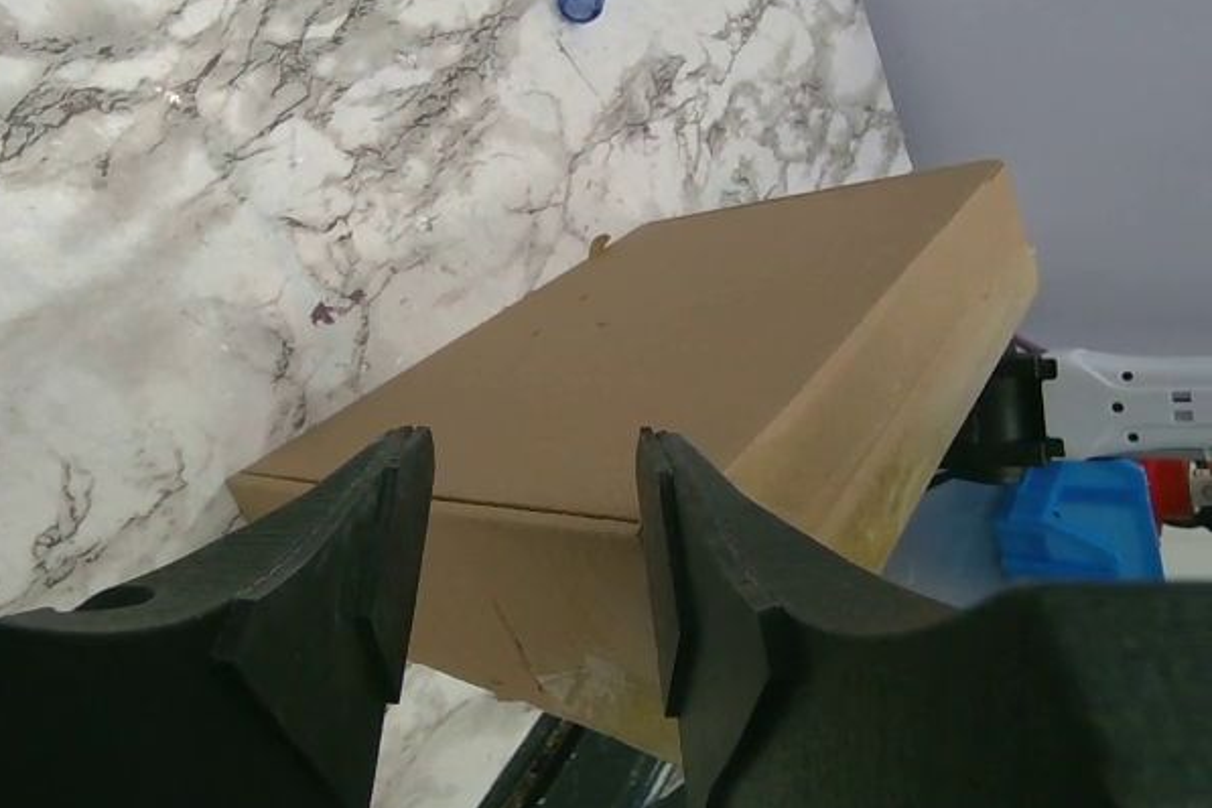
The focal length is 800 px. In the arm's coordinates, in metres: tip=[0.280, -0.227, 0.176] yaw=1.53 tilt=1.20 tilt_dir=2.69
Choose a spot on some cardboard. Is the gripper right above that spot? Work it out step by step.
Cardboard: pixel (817, 338)
Going straight down, the gripper lands at: (198, 458)
Error right in the image ~ 0.096 m
Error up in the image ~ 0.031 m
Image right, in the arm's axes = (cos(yaw), sin(yaw)) = (cos(1.53), sin(1.53)) = (0.041, 0.999)
Image up, in the arm's axes = (-sin(yaw), cos(yaw)) = (-0.999, 0.041)
Move = error right * image right + error up * image up = 0.096 * (0.041, 0.999) + 0.031 * (-0.999, 0.041) = (-0.027, 0.097) m
New position = tip + move = (0.280, -0.227) + (-0.027, 0.097) = (0.253, -0.130) m
Length of the move = sqrt((-0.027)**2 + 0.097**2) = 0.101 m
Lined up (within 0.02 m)? 0.101 >= 0.02, so no
